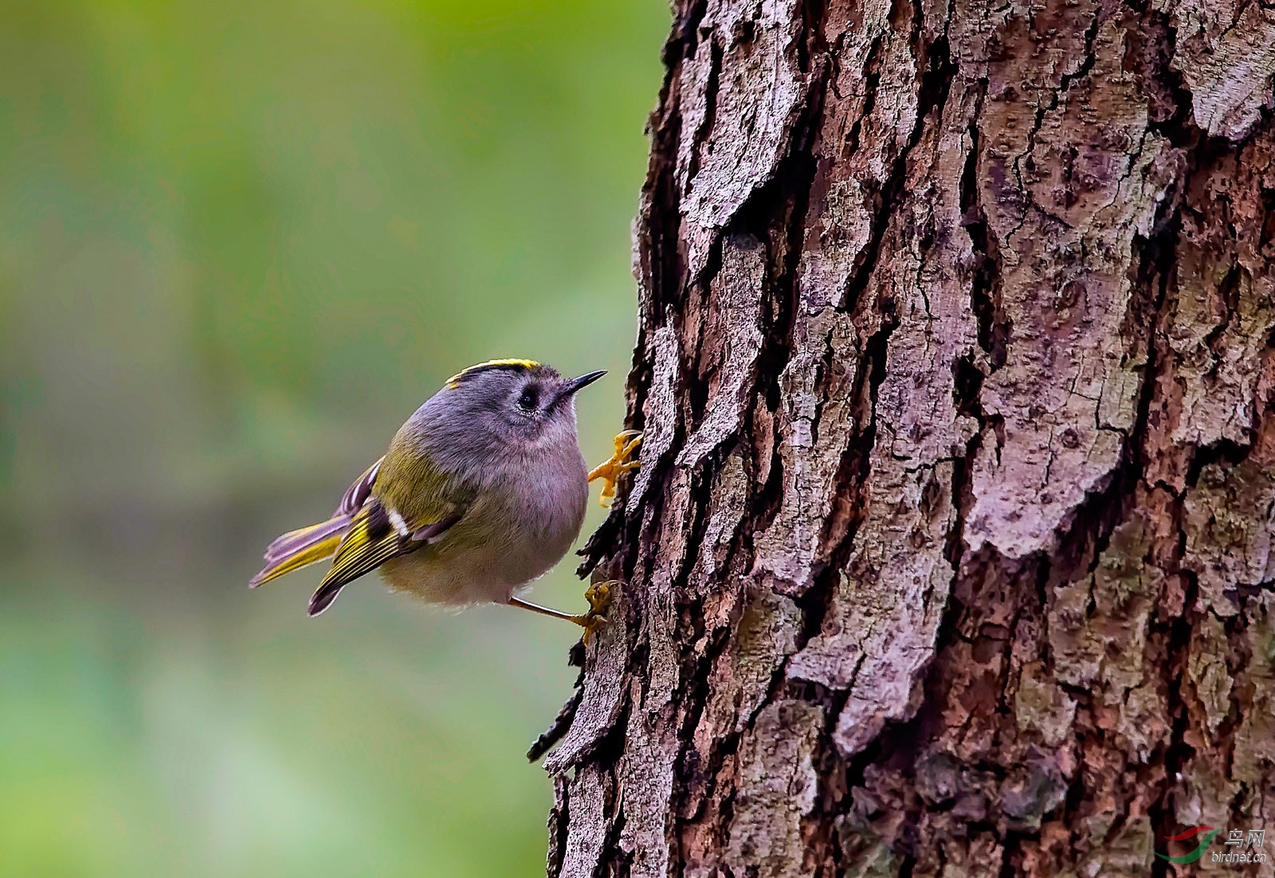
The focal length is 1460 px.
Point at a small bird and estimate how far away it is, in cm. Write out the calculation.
Location: (467, 497)
Opposite edges: (253, 585), (635, 433)
Size in pixels = sqrt((635 - 253)^2 + (585 - 433)^2) = 411 px
True size ≈ 8.4 cm
Depth = focal length * true size / size in pixels = 1460 * 8.4 / 411 = 29.8 cm
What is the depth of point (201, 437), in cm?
36.2
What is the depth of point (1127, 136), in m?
0.187
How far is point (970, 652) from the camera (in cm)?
18.0
